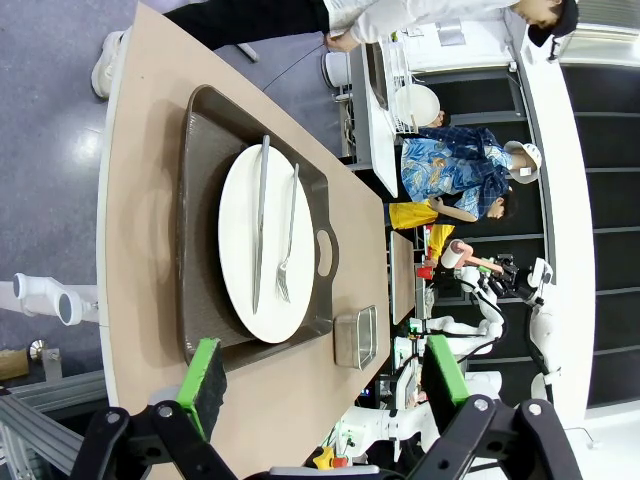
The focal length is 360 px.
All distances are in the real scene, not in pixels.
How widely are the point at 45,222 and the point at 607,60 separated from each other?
6017 mm

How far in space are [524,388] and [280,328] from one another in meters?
4.807

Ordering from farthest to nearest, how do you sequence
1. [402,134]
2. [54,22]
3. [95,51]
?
1. [402,134]
2. [95,51]
3. [54,22]

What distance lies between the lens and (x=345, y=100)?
3.780 metres

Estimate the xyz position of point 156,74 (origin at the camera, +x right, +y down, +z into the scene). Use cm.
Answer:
(-15.6, -16.5, 30.1)

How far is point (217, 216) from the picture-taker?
1.291 feet

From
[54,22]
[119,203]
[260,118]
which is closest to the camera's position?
[119,203]

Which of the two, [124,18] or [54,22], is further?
[124,18]

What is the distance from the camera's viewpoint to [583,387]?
11.546 feet

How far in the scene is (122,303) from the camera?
261mm

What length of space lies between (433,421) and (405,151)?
4.962 ft

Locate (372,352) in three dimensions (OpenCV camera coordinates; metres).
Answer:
(0.129, 0.256, 0.840)

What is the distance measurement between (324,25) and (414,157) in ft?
3.731

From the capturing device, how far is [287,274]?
0.507 m

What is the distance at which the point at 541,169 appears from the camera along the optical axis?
394.9 centimetres

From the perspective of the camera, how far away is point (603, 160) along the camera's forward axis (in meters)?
3.597

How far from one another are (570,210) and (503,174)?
287.2cm

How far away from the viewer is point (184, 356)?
0.304 meters

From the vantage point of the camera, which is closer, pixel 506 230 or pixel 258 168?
pixel 258 168

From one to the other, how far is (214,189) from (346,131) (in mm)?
3875

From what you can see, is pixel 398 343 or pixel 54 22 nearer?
pixel 54 22

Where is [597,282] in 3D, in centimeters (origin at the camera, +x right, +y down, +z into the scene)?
(345.8, 46.0, 356.0)

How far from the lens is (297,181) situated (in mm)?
541
